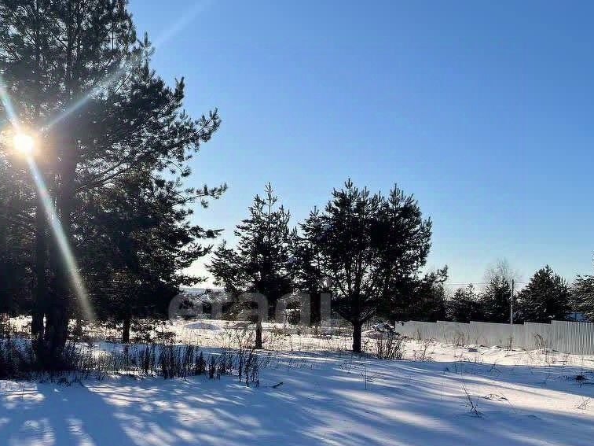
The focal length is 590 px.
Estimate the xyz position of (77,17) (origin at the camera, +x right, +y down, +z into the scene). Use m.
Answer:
(-5.15, -4.81, 13.50)

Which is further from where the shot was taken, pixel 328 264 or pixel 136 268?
pixel 328 264

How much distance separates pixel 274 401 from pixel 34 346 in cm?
609

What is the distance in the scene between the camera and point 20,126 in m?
13.7

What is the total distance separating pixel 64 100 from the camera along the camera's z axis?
1361cm

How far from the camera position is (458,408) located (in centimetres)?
768

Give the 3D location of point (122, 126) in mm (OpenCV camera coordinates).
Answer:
(-4239, -2340, 14073)

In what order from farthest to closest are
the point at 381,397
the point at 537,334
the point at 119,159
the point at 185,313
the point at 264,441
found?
the point at 537,334 > the point at 185,313 > the point at 119,159 > the point at 381,397 > the point at 264,441

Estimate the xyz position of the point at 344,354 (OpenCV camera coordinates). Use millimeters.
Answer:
(1548, 4347, 19914)

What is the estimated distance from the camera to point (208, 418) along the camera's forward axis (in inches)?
265

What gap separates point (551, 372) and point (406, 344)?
15.5 metres

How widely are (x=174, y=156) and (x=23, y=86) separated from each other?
4098 millimetres

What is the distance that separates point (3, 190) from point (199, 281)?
1036cm

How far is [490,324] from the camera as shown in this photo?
32.0 metres

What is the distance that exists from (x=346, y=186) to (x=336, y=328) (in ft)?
63.3

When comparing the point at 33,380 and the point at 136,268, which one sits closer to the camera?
the point at 33,380

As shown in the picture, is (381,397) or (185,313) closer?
(381,397)

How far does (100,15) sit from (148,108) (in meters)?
2.47

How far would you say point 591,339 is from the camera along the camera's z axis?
23903 millimetres

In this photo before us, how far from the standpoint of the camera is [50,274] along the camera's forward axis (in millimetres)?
14277

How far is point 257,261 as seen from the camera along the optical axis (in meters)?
26.3

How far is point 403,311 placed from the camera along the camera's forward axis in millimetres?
23326

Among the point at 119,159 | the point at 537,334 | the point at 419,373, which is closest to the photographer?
the point at 419,373
